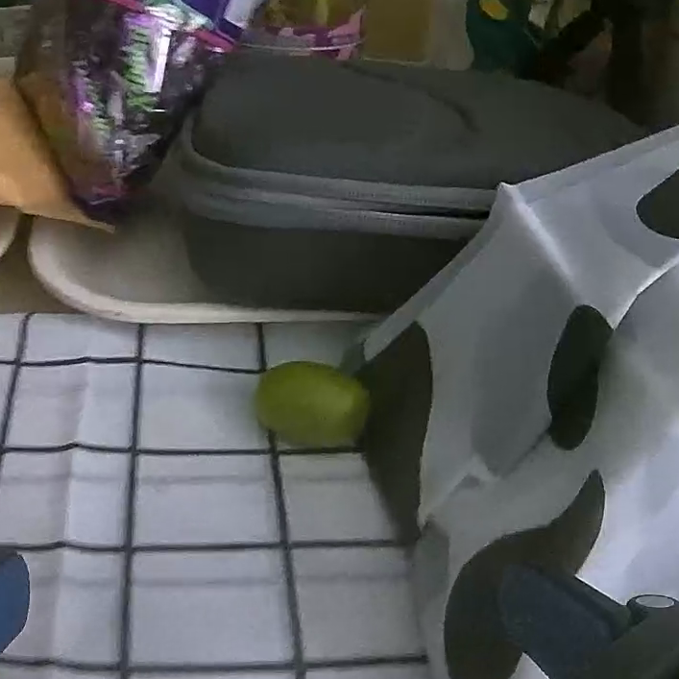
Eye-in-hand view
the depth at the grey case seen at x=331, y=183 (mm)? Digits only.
232
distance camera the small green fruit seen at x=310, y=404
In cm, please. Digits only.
23.6
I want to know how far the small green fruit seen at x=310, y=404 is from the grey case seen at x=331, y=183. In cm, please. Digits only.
7.4
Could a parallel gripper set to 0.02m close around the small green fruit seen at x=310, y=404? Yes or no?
no
